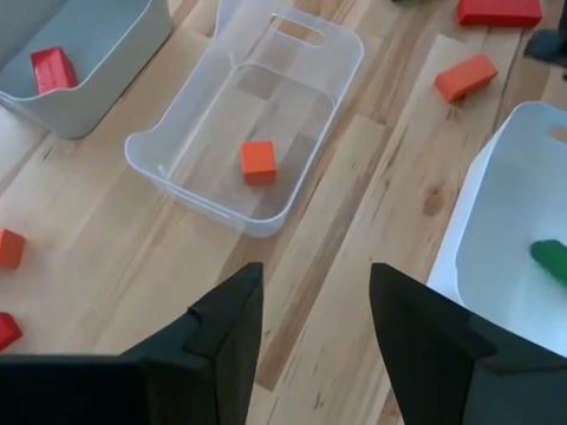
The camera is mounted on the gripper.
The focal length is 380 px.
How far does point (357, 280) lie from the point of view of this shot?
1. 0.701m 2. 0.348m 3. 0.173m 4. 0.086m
2

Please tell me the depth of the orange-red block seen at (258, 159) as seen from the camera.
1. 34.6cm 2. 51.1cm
1

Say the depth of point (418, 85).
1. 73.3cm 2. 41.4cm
2

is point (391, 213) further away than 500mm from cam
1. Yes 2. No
2

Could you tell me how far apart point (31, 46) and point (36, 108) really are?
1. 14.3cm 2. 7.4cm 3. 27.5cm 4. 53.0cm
1

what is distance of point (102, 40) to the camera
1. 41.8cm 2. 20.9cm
1

